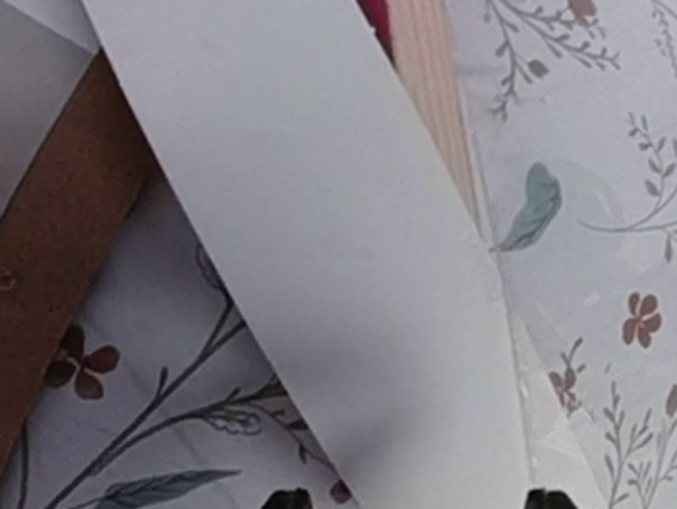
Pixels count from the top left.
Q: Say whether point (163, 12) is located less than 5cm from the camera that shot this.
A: no
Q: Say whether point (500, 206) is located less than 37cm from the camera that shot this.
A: yes
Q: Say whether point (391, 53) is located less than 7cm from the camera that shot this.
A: no
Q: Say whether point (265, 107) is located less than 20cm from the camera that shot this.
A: yes
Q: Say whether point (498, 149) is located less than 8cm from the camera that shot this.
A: no
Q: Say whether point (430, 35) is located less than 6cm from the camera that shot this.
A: no
